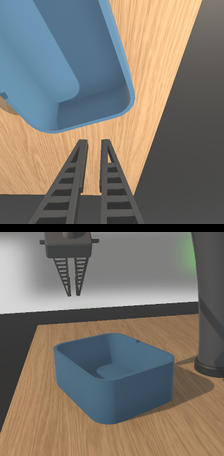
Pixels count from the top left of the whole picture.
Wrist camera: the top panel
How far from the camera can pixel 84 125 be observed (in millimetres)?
250

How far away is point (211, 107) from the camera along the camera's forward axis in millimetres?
1347

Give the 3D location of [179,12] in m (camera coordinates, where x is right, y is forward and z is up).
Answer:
(0.090, 0.220, 0.132)

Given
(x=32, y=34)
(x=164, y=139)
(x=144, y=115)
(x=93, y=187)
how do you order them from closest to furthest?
(x=32, y=34)
(x=144, y=115)
(x=93, y=187)
(x=164, y=139)

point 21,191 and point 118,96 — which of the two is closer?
point 118,96

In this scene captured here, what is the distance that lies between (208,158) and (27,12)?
2.11m

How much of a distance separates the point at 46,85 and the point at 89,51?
0.10m

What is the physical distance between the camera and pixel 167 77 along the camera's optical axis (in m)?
0.28

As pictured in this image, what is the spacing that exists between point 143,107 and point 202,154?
177.2 cm

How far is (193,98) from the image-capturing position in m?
1.29

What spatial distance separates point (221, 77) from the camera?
1169mm

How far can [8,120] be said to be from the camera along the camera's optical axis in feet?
1.12

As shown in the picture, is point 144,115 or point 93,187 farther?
point 93,187

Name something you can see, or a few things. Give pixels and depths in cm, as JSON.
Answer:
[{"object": "bin", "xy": [50, 59], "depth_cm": 25.7}]

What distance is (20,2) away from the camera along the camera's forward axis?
0.21m

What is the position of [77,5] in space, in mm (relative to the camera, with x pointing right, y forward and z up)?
(-44, 211, 135)

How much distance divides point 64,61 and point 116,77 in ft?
0.28

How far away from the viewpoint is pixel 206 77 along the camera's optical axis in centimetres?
116.9
